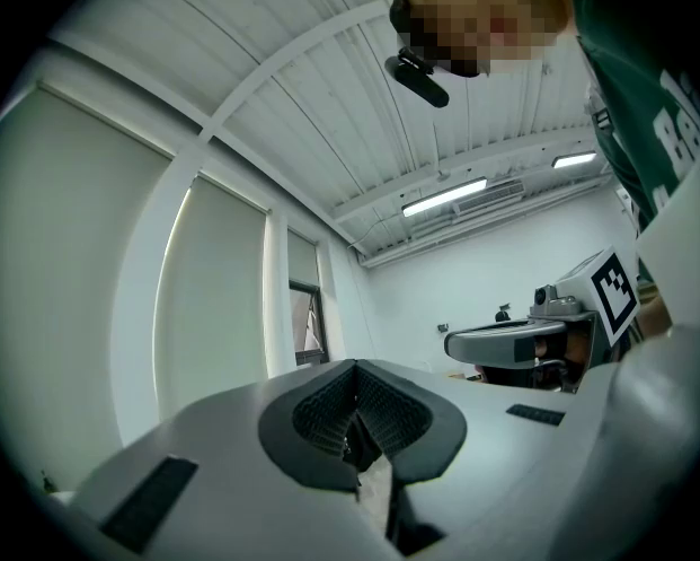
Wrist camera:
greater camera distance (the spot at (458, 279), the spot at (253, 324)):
spot at (458, 279)
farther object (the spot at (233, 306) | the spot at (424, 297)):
spot at (424, 297)
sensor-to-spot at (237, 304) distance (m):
1.08
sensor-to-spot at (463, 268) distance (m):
2.71
